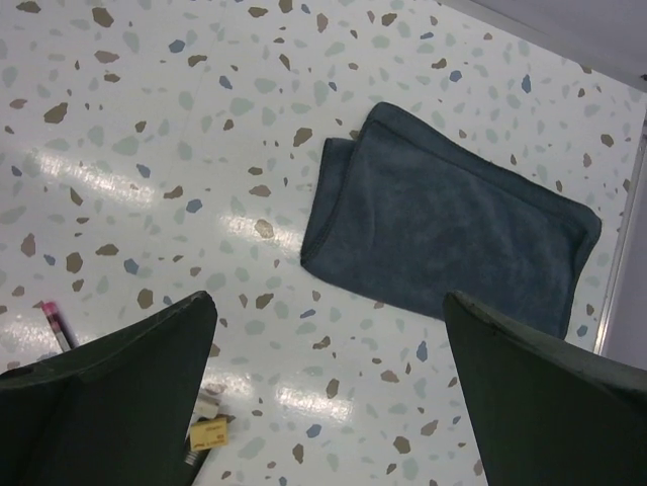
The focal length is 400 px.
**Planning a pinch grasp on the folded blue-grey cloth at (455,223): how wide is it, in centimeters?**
about 18 cm

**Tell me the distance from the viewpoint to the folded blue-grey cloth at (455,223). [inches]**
about 17 in

